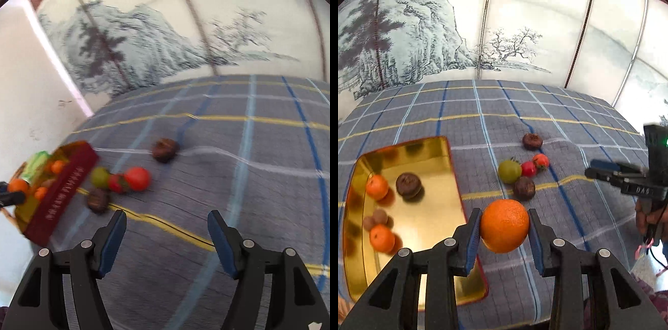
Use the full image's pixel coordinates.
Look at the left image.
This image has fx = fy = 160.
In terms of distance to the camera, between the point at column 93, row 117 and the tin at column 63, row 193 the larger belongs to the point at column 93, row 117.
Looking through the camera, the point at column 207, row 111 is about 29.6 centimetres away.
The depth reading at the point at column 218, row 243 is 7.9 centimetres.
